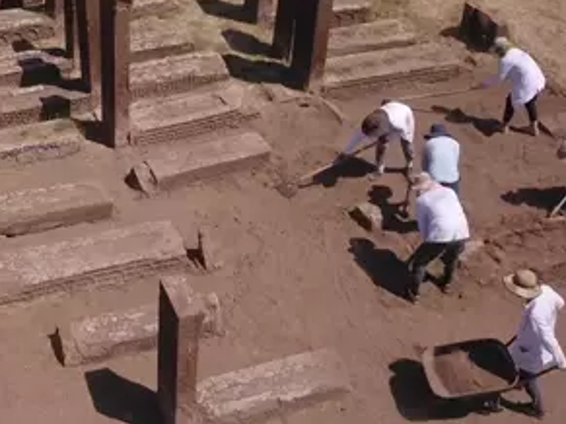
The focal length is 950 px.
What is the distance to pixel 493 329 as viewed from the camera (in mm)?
9736

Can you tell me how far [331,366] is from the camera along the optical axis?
8841mm

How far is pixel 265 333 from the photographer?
933cm

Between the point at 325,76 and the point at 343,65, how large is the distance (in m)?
0.45

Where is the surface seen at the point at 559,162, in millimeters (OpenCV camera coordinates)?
(3298, -613, 12049)

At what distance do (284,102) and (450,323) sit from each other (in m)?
4.01

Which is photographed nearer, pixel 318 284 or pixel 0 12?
pixel 318 284

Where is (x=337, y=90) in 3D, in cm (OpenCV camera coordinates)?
(71, -160, 1267)

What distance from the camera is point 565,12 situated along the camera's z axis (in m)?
14.9

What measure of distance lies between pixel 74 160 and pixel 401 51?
494 centimetres

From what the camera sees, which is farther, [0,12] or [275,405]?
[0,12]

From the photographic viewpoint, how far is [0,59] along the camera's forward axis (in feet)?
38.9

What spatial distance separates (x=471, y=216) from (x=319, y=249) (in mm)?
1883

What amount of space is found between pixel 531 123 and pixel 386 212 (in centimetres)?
271

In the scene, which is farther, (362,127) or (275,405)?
(362,127)

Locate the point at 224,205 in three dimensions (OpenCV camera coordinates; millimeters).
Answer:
(-659, -76, 10728)

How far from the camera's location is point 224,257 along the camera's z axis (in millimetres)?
10067

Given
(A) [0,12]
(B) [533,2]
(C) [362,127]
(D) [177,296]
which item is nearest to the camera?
(D) [177,296]

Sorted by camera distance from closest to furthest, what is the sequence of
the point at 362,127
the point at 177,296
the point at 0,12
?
the point at 177,296 < the point at 362,127 < the point at 0,12

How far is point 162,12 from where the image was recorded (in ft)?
44.7

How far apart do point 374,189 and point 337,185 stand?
42cm

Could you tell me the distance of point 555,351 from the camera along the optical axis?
8.47m

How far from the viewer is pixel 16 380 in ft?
27.7
